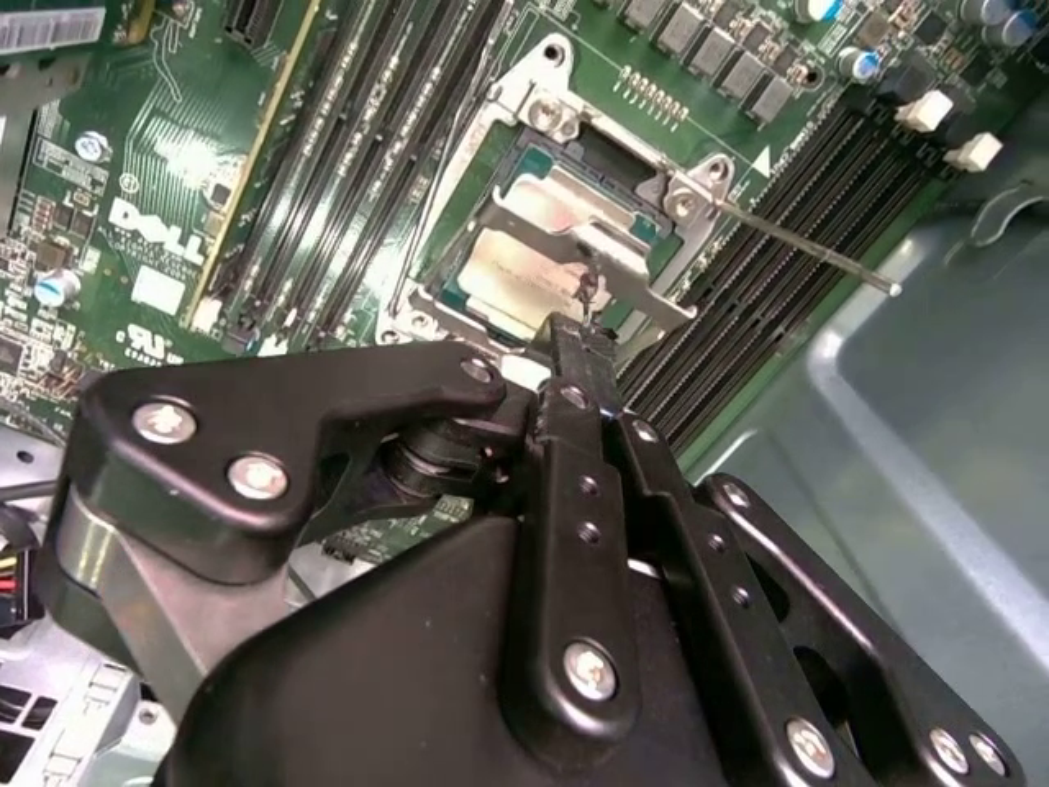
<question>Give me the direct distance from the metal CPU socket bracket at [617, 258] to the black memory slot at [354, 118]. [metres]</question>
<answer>0.079 meters.</answer>
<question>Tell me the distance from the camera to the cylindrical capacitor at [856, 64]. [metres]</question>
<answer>0.162 meters.</answer>
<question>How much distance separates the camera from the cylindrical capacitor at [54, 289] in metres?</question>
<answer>0.183 meters.</answer>
